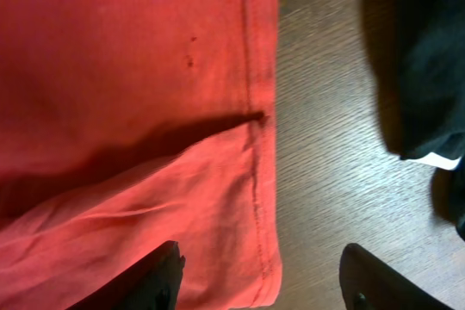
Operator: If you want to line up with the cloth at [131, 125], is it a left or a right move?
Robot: left
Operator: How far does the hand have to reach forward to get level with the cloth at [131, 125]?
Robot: 6.8 centimetres
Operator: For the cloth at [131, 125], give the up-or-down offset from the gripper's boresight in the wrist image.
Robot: up by 2.4 centimetres
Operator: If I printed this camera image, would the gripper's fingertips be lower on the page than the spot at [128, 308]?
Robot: no
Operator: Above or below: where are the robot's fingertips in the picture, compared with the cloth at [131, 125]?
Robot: below
